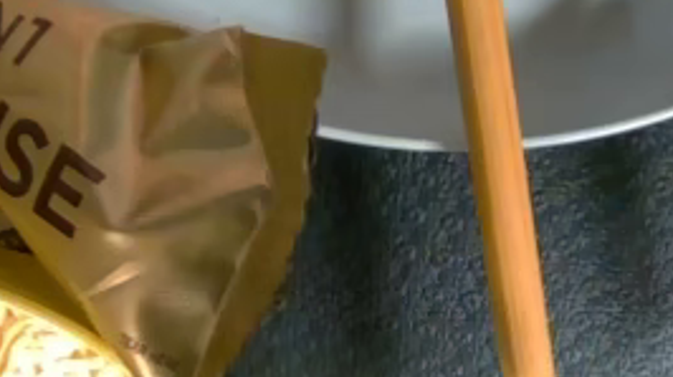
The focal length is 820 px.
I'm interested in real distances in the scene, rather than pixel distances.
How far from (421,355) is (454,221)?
2.5 centimetres

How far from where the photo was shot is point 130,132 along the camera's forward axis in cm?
9.0

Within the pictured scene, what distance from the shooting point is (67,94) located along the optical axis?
0.092 meters

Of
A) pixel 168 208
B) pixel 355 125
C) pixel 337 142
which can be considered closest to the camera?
pixel 168 208

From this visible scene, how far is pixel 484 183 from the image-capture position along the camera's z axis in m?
0.114

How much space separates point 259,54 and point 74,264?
31 millimetres

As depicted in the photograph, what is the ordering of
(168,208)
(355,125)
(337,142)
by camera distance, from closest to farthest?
(168,208) → (355,125) → (337,142)

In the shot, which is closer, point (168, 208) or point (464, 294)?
point (168, 208)

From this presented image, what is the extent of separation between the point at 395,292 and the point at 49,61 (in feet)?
0.244

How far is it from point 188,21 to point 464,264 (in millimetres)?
62

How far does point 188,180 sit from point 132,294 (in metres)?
0.014

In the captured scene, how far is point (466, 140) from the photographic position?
4.67 inches

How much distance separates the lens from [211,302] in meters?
0.086

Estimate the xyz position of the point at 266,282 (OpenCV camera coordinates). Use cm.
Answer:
(-0.8, 1.0, 8.7)

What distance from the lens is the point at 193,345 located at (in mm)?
86

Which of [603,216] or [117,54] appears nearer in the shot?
[117,54]

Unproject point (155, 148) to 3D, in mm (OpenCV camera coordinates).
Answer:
(-20, -4, 90)

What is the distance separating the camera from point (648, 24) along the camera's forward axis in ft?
0.427

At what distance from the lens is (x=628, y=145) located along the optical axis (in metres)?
0.142

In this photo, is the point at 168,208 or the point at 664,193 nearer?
the point at 168,208

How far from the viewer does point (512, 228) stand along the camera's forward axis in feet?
0.371

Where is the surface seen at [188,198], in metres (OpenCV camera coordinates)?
(-0.016, 0.001, 0.088)
